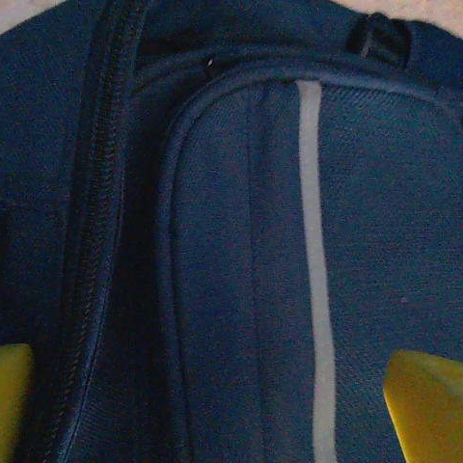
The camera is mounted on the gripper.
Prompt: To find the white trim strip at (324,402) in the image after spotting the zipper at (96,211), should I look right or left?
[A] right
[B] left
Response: A

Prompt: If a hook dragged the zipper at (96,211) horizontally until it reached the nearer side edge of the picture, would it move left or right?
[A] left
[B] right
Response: A

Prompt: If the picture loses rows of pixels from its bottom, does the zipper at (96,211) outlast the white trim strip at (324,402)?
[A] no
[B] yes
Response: B

